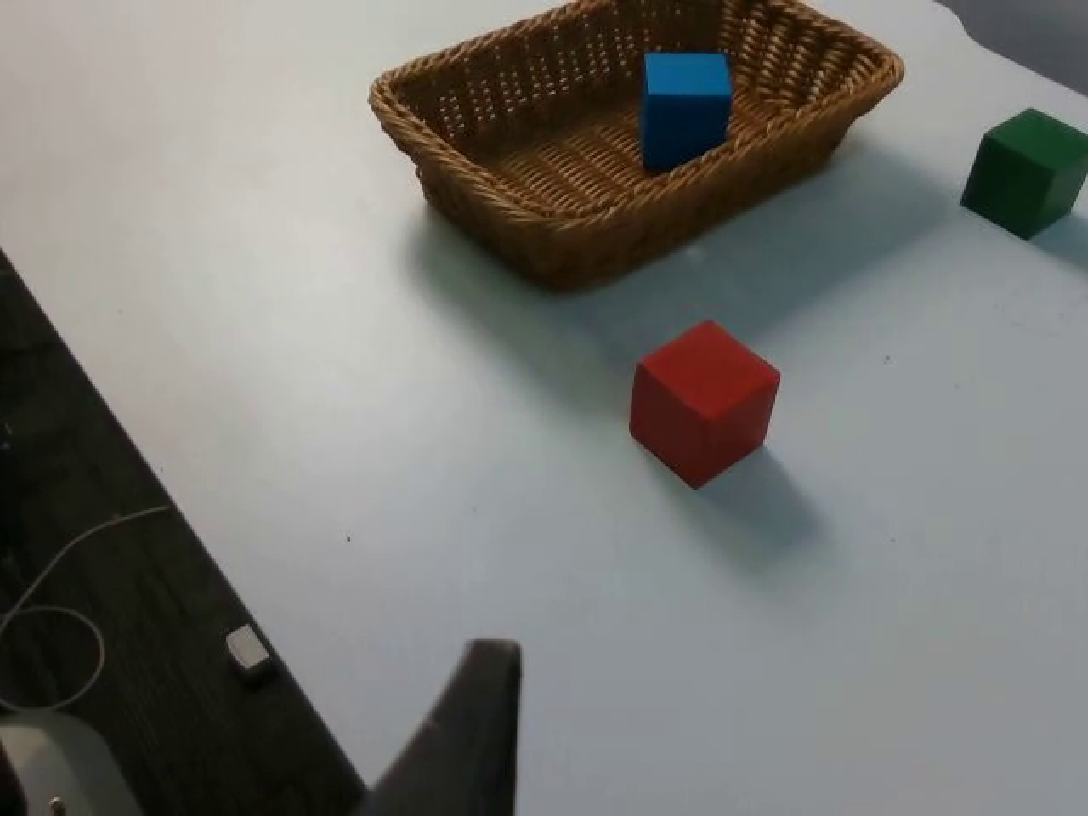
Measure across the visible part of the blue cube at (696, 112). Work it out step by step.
Physical size ~ 5.3 cm
Opposite edges: (641, 112), (730, 112)
Apparent size = 730 - 641 = 89 px
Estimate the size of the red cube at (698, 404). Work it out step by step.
Physical size ~ 6.7 cm
Opposite edges: (656, 456), (746, 348)
Apparent size = sqrt((746 - 656)**2 + (456 - 348)**2) = 141 px
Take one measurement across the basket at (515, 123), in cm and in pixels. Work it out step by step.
Physical size ~ 29.5 cm
Opposite edges: (430, 200), (867, 38)
Apparent size = sqrt((867 - 430)**2 + (200 - 38)**2) = 466 px
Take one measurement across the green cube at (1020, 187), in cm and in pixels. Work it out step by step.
Physical size ~ 6.9 cm
Opposite edges: (1001, 225), (1055, 119)
Apparent size = sqrt((1055 - 1001)**2 + (225 - 119)**2) = 119 px
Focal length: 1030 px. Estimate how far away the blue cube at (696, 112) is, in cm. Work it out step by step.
Distance = focal length * physical size / apparent size = 1030 * 5.3 / 89 = 61.3 cm
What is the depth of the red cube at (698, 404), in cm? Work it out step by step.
Distance = focal length * physical size / apparent size = 1030 * 6.7 / 141 = 48.9 cm
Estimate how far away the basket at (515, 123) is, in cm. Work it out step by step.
Distance = focal length * physical size / apparent size = 1030 * 29.5 / 466 = 65.2 cm
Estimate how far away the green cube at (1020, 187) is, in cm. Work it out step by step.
Distance = focal length * physical size / apparent size = 1030 * 6.9 / 119 = 59.7 cm
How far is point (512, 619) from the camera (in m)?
0.446
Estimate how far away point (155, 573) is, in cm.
135.4
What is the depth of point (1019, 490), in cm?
49.9
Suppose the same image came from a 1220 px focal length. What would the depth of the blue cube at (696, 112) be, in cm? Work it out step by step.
Distance = focal length * physical size / apparent size = 1220 * 5.3 / 89 = 72.7 cm
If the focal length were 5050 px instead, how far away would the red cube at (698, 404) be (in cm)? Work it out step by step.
Distance = focal length * physical size / apparent size = 5050 * 6.7 / 141 = 240.0 cm
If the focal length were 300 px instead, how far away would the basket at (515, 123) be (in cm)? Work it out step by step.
Distance = focal length * physical size / apparent size = 300 * 29.5 / 466 = 19.0 cm
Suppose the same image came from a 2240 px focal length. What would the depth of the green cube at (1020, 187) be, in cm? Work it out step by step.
Distance = focal length * physical size / apparent size = 2240 * 6.9 / 119 = 129.9 cm
